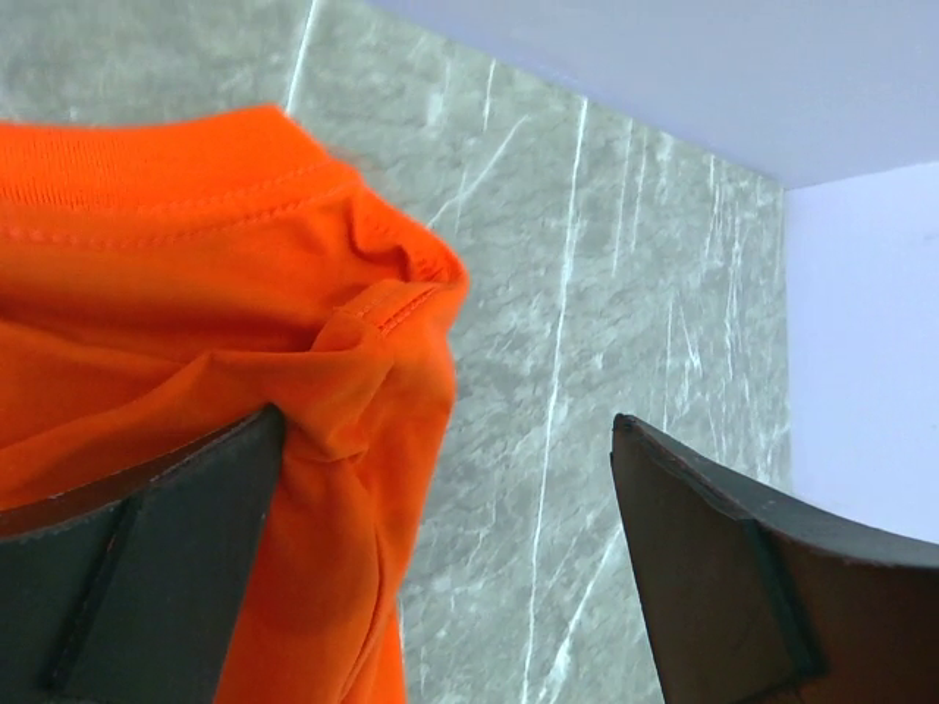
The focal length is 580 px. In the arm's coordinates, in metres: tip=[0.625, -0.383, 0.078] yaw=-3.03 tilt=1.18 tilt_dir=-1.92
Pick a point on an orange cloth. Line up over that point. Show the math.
Orange cloth: pixel (203, 270)
Where the gripper would land: (386, 421)
Offset right in the image ~ -0.048 m
Offset up in the image ~ 0.038 m
Image right, in the arm's axes = (cos(yaw), sin(yaw)) = (cos(-3.03), sin(-3.03)) = (-0.994, -0.111)
Image up, in the arm's axes = (-sin(yaw), cos(yaw)) = (0.111, -0.994)
Move = offset right * image right + offset up * image up = -0.048 * (-0.994, -0.111) + 0.038 * (0.111, -0.994) = (0.052, -0.032) m
New position = tip + move = (0.625, -0.383) + (0.052, -0.032) = (0.677, -0.415) m
Distance to move = sqrt(0.052**2 + (-0.032)**2) = 0.061 m
Lined up before moving (within 0.02 m)? 0.061 >= 0.02, so no
